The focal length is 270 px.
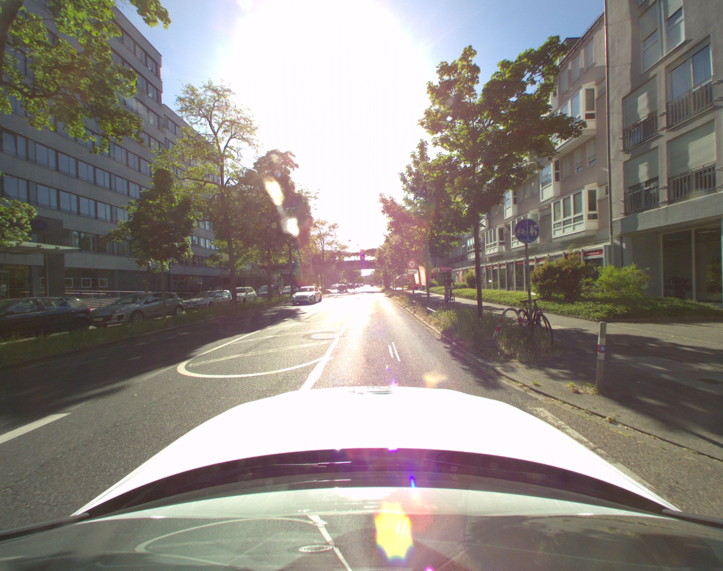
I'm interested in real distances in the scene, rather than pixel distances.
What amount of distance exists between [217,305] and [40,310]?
8.63m

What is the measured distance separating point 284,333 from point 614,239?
50.0ft

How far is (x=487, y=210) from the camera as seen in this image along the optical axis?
759 centimetres

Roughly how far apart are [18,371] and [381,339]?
813 cm

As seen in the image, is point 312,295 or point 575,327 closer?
point 575,327

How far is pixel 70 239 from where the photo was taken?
1094 inches

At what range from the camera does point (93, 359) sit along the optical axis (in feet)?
21.6

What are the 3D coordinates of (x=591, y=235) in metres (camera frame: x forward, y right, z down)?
(15.60, 12.97, -2.76)

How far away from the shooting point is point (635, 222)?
1159 centimetres

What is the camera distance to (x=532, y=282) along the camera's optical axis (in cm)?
1233

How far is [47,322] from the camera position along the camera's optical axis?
8.84 m

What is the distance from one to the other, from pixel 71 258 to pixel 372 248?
4265 cm

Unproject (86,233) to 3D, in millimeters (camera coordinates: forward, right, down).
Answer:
(28864, -29918, -5332)

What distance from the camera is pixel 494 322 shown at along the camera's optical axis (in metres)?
7.45

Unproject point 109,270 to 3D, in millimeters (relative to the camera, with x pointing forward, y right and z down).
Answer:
(31488, -29905, -1535)

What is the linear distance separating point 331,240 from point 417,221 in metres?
43.4

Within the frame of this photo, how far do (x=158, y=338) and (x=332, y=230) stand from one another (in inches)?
1633

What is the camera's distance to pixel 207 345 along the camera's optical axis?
738cm

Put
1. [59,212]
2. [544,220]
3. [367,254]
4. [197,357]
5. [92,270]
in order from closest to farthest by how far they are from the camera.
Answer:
[197,357]
[544,220]
[59,212]
[92,270]
[367,254]

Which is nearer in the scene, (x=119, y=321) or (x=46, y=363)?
(x=46, y=363)

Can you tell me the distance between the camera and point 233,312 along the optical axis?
16.1 meters

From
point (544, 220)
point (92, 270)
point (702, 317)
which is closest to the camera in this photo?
point (702, 317)

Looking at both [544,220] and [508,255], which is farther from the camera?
[508,255]
